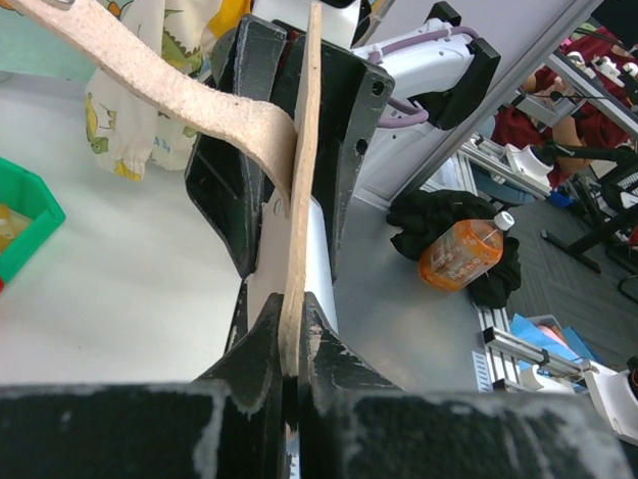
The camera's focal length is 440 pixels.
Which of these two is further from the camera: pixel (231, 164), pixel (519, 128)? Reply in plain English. Between pixel (231, 164) and pixel (519, 128), the greater distance from the camera belongs to pixel (519, 128).
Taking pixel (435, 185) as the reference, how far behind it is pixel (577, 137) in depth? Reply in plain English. Measured from the camera, pixel (577, 137) sits behind pixel (435, 185) by 0.26 m.
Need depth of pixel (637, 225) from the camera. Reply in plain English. In camera coordinates, pixel (637, 225) has a depth of 3.84 m.
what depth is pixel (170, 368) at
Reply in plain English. Pixel (170, 368) has a depth from the camera of 0.55 m.
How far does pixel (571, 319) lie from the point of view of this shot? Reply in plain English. From the lens, pixel (571, 319) is about 2.87 m away.
